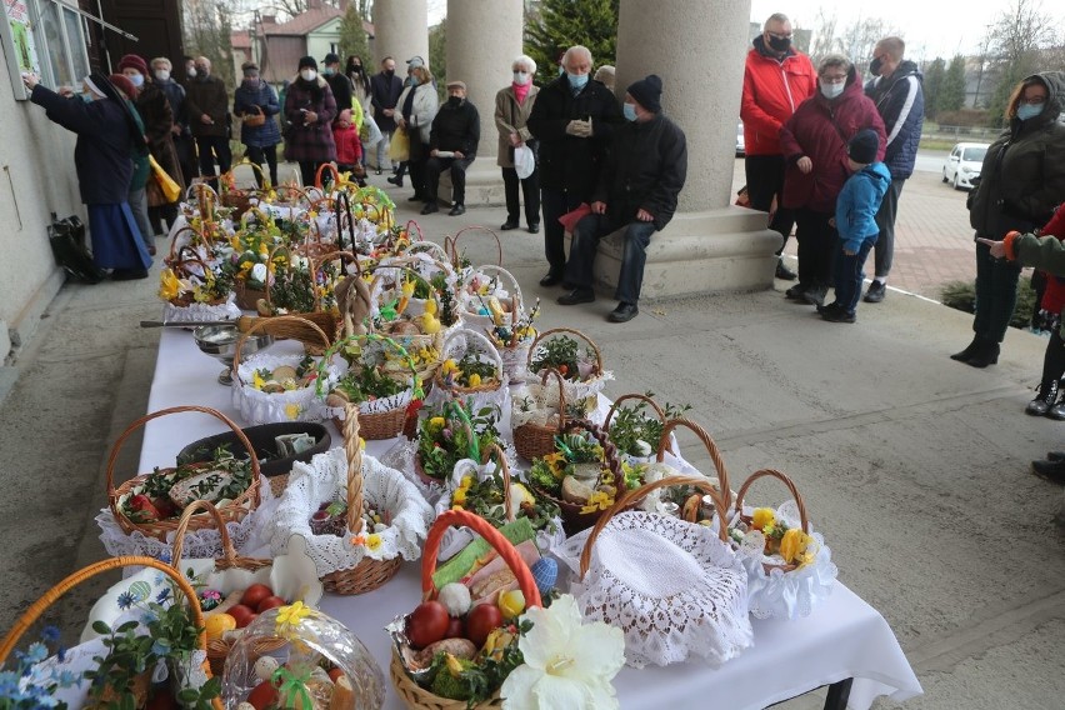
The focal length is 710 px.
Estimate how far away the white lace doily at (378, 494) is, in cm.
160.9
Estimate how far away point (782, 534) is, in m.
1.471
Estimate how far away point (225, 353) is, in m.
2.725
